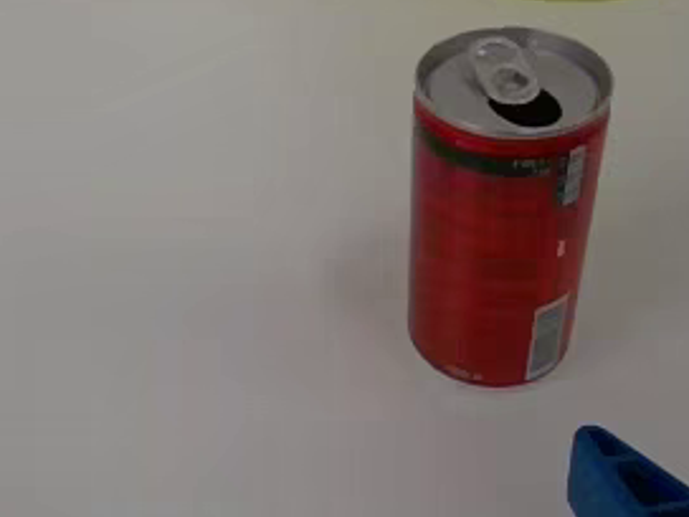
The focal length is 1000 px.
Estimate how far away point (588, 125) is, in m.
0.255
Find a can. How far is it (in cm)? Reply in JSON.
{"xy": [507, 209], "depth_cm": 26.6}
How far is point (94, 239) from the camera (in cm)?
38.8
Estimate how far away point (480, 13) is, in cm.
49.5
